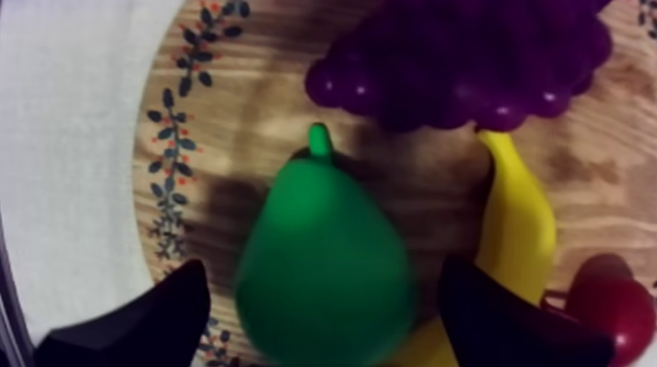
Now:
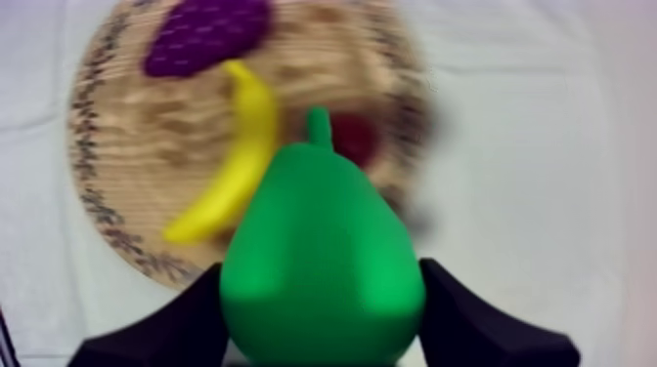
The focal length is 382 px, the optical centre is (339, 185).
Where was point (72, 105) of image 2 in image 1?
[148, 113]
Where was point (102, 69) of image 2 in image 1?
[210, 53]
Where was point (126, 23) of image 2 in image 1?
out of view
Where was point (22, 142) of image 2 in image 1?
[56, 146]
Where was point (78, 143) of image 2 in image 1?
[154, 190]
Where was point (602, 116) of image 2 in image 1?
out of view
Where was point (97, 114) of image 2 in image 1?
[194, 145]
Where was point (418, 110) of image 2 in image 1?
out of view
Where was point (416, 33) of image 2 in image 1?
out of view
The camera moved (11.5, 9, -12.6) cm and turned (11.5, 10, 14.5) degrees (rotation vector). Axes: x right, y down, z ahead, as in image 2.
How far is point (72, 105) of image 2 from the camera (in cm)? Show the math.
Match in image 1: (148, 113)
Lens distortion: too large to triangulate
Depth: about 25.9 cm
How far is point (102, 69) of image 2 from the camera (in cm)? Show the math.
Match in image 1: (210, 53)
Lens distortion: too large to triangulate
Depth: about 26.4 cm
